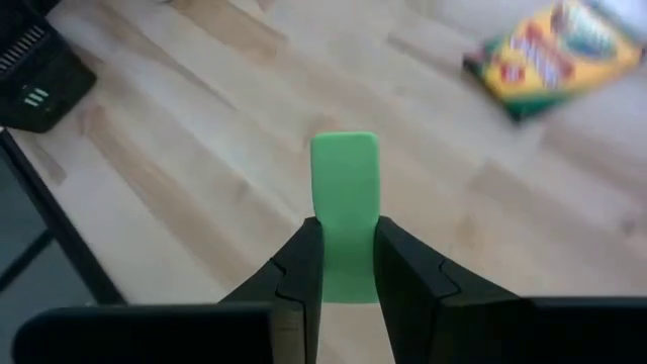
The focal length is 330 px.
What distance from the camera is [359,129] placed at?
27.8 centimetres

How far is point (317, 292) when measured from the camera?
3.20 inches

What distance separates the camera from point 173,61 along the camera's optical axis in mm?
356

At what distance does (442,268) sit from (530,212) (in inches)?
7.72

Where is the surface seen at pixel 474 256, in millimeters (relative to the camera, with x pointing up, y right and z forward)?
(-53, 106, 228)

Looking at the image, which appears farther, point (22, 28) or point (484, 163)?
point (22, 28)

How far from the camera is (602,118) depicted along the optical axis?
23.6 centimetres

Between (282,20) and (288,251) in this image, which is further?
(282,20)

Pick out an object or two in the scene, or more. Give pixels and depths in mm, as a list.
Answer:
- green block (345, 202): 100 mm

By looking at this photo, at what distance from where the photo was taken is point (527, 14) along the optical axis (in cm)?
27.6

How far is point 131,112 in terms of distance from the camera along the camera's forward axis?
346 millimetres

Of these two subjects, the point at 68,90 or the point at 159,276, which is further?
the point at 68,90

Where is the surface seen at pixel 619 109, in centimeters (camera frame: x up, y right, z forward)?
(5.1, 21.5, 23.5)

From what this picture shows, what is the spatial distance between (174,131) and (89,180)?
101mm

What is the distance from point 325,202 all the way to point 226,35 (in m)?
0.31

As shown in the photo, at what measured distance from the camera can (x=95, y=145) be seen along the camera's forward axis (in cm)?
34.4

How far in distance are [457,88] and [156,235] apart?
28.7 centimetres

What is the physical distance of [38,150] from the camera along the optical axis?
0.36 meters
